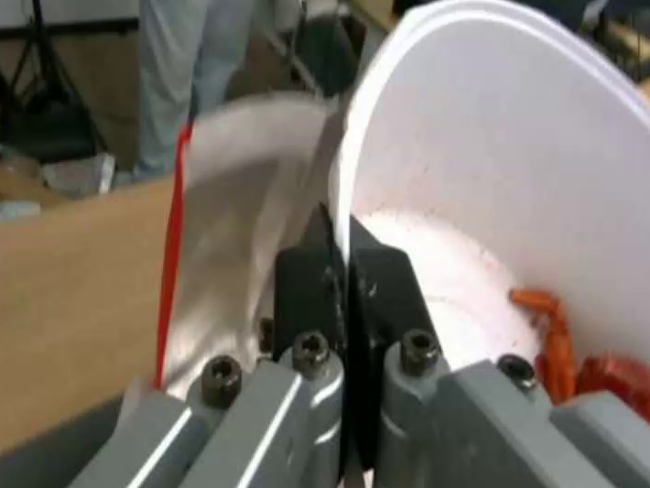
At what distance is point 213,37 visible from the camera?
1.59 m

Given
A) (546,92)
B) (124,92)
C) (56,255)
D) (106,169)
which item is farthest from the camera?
(124,92)

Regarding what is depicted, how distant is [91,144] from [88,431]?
1.57 m

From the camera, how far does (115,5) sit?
7.598 feet

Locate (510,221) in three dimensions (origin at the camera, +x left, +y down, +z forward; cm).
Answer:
(-10.5, -1.0, 26.0)

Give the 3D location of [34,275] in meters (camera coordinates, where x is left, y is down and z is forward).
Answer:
(0.339, 0.027, 0.491)

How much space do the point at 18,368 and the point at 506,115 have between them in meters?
0.47

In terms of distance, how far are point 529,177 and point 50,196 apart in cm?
161.1

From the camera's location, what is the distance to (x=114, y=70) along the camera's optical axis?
2.26m

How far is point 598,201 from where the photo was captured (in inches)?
9.57

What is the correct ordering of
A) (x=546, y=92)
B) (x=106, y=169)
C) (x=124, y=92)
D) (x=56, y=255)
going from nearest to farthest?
1. (x=546, y=92)
2. (x=56, y=255)
3. (x=106, y=169)
4. (x=124, y=92)

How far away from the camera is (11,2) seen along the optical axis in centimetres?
205.3

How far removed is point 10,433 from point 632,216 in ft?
1.61

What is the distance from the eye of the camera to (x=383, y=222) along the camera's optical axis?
0.807 feet

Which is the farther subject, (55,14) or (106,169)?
(55,14)

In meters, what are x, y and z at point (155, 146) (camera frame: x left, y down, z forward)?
(0.628, -0.271, 1.597)

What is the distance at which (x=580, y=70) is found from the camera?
228 millimetres

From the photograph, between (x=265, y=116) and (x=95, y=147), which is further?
(x=95, y=147)

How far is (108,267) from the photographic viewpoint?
0.53 m

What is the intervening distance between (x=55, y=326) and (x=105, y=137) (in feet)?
5.44

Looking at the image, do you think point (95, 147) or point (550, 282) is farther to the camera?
point (95, 147)

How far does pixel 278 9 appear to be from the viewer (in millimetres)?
1772

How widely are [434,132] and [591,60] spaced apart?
7.9 cm
